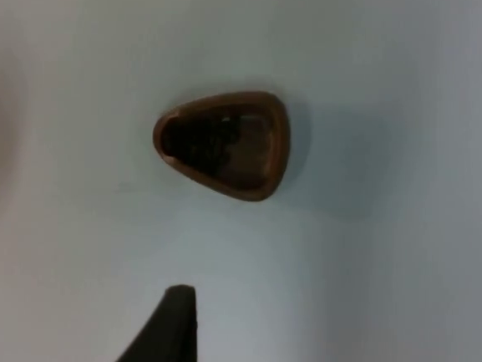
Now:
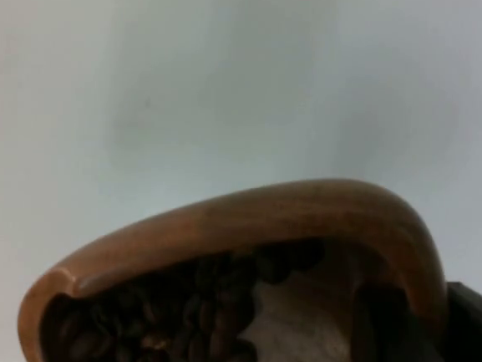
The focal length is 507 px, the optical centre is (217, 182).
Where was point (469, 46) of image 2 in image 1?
[461, 6]
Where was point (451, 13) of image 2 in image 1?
out of view
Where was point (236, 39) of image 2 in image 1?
out of view
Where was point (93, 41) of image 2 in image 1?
out of view
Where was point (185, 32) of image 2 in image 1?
out of view
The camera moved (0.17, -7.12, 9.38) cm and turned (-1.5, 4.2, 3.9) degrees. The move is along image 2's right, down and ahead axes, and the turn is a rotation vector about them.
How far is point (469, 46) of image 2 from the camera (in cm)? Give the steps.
In image 1: (461, 6)
Lens distortion: small
Without the rotation = (461, 6) rotated by (1.5, -4.2, -3.9) degrees = (406, -18)
Parallax in y = -18 - 46 = -64 px
Pixels from centre = -18 - 182 = -200 px
Depth = (focal length * move down - pixels from centre * move ahead) / parallax = (507 * (-7.12) - (-200) * 9.38) / (-64) = (-3609.84 - (-1876)) / (-64) = -1733.84 / (-64) = 27.1 cm
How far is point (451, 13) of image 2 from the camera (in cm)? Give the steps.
In image 1: out of view, so can't triangulate
Estimated depth: about 27.3 cm
